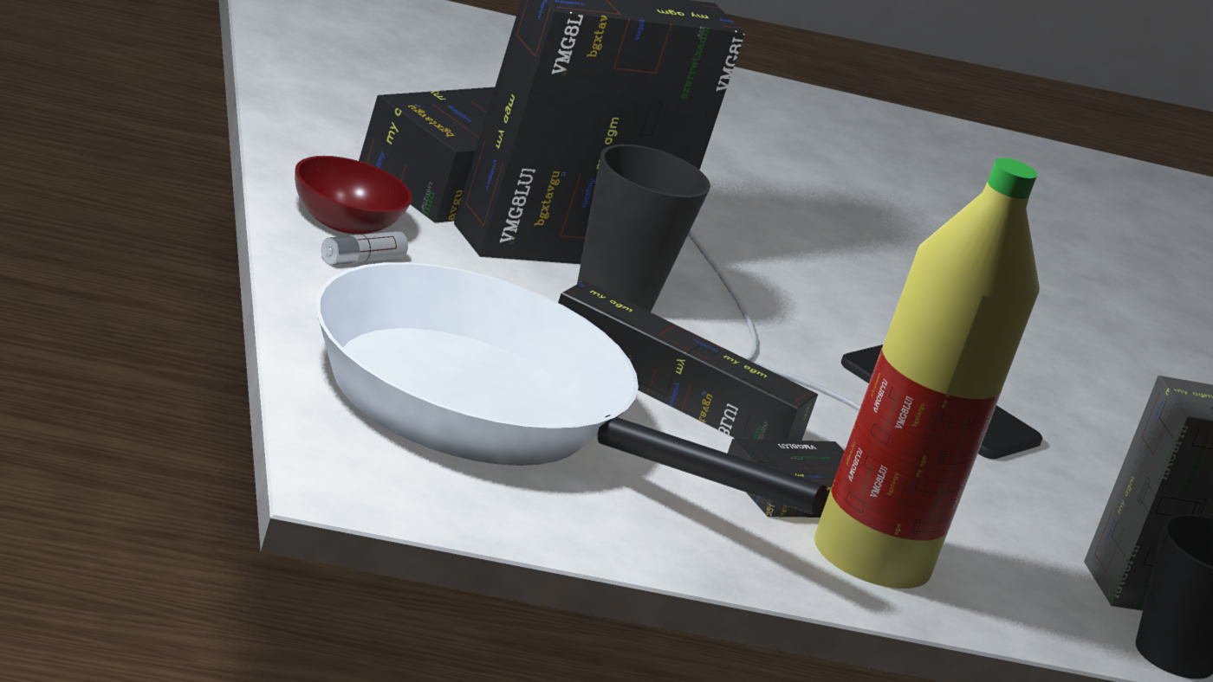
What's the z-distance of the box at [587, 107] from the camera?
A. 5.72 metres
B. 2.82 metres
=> B
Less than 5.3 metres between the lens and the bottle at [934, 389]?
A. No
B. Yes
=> B
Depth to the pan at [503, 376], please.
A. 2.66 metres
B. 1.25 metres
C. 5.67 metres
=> A
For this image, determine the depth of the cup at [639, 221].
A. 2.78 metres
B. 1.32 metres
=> A
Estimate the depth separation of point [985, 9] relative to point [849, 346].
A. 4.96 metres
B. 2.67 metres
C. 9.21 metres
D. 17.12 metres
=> B
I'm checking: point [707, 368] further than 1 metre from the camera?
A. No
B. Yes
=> B
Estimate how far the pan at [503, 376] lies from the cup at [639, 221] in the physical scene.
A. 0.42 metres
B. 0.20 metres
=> B
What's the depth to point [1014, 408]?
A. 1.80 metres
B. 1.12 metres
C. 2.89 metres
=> C
